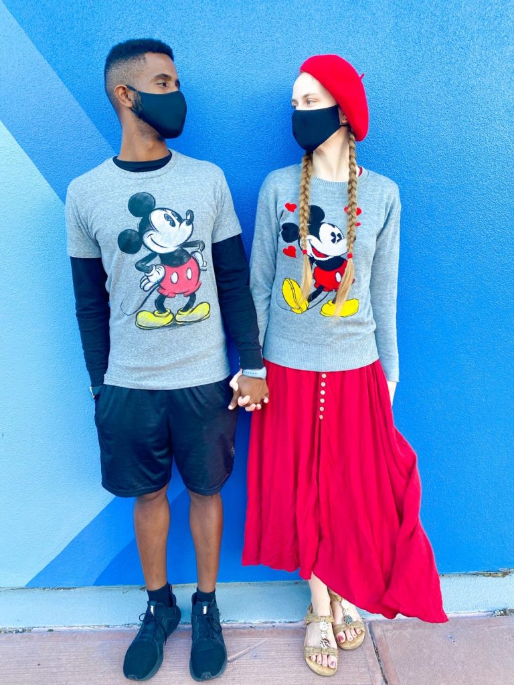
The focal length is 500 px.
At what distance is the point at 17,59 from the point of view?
172 centimetres

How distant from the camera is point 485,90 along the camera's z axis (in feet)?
5.74

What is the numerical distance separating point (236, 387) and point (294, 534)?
609 mm

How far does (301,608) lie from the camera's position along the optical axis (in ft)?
6.56

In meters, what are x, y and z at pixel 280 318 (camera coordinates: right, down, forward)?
(0.08, -0.08, 1.69)

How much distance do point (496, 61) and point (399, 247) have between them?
27.2 inches

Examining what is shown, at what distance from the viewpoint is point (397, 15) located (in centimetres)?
169

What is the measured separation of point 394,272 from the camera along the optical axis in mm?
1682

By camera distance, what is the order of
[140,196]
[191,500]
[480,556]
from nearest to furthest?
[140,196], [191,500], [480,556]

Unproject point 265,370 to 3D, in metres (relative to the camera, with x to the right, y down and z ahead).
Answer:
(0.03, 0.09, 1.66)

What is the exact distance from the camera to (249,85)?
5.75 ft

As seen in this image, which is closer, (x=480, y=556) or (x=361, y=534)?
(x=361, y=534)

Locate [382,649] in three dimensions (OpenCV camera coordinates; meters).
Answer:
(0.46, 1.12, 1.83)

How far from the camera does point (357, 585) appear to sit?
1.75 meters

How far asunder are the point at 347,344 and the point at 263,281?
0.35 m

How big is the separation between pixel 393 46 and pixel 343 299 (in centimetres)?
90

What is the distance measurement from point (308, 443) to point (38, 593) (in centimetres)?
138

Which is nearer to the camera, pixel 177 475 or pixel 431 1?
pixel 431 1

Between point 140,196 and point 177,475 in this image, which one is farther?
point 177,475

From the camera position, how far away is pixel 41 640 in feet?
6.29

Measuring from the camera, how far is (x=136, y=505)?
1812 mm

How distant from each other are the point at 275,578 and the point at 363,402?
96 centimetres

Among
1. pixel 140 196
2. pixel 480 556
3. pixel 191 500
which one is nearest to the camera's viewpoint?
pixel 140 196
